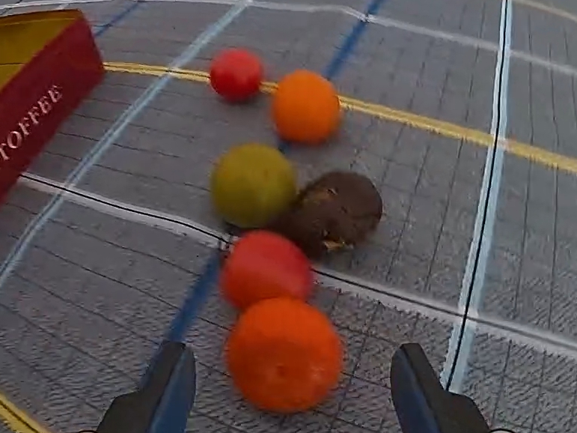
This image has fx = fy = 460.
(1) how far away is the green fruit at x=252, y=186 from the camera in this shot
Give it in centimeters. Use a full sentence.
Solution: From the viewpoint of this photo, the green fruit at x=252, y=186 is 18.2 centimeters away.
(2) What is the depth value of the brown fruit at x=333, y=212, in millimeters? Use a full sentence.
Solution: The brown fruit at x=333, y=212 lies at roughly 174 millimeters from the camera.
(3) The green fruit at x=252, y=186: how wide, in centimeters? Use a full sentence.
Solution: From the image, the width of the green fruit at x=252, y=186 is estimated at 3.7 centimeters.
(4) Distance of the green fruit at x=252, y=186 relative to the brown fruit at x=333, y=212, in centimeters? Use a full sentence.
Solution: The Euclidean distance from the brown fruit at x=333, y=212 to the green fruit at x=252, y=186 measures 3.4 centimeters.
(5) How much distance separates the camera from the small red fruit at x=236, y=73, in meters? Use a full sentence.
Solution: Measured from the camera, the small red fruit at x=236, y=73 is 0.242 meters away.
